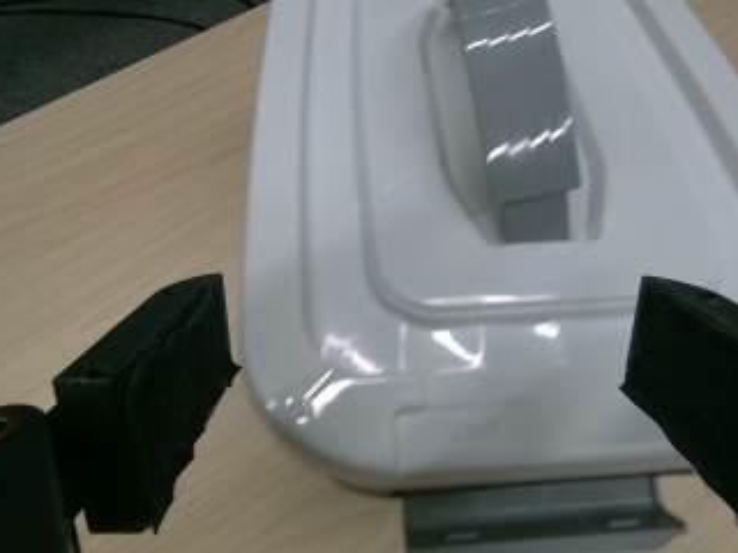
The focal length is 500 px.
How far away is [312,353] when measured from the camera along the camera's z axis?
16.3 cm

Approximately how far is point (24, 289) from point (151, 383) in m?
0.303

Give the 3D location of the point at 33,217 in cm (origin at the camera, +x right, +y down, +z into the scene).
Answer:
(-22.1, -3.9, 33.2)

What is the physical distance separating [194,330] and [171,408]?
1.3 centimetres

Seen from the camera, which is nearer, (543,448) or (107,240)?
(543,448)

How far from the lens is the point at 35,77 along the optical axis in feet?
3.928

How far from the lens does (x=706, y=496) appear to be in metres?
0.257

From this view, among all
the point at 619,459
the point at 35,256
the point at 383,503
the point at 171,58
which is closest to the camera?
the point at 619,459

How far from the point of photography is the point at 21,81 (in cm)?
119.5

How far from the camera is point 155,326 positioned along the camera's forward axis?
77mm

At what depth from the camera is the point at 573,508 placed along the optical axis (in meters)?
0.160

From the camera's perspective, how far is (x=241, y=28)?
39.8 cm

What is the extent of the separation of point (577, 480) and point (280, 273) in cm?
12.1

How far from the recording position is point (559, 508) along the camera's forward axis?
0.525 feet

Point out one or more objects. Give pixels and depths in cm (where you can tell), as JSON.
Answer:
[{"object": "handle", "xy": [515, 114]}, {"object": "grey latch", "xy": [536, 519], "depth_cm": 16.0}, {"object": "white lid", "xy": [508, 277]}]

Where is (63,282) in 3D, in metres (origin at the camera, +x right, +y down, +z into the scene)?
(-0.189, 0.003, 0.313)

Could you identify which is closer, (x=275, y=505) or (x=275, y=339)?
(x=275, y=339)

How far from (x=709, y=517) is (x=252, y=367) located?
252 mm
